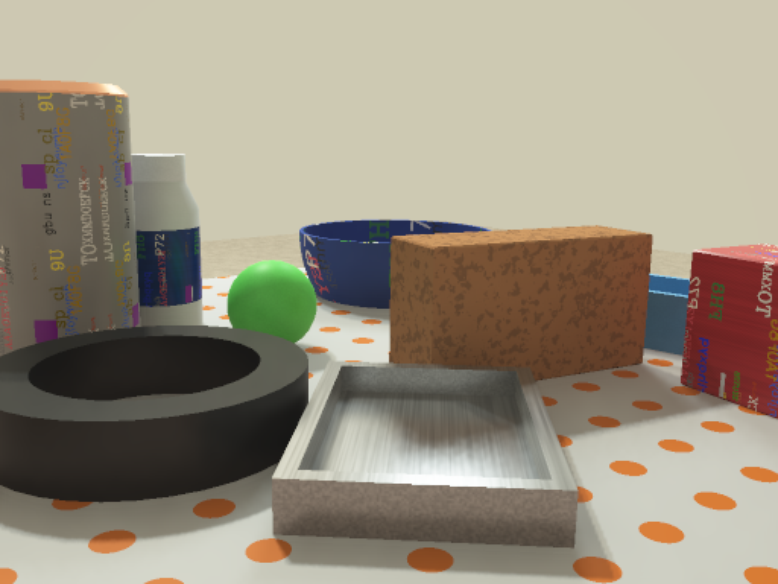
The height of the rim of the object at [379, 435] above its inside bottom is 1.0cm.
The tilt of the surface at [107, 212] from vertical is 0 degrees.
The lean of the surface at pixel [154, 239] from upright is 0 degrees.
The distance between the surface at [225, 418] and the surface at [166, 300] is 18.3cm.
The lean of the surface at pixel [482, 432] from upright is 90 degrees.
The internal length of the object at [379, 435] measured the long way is 9.4cm.
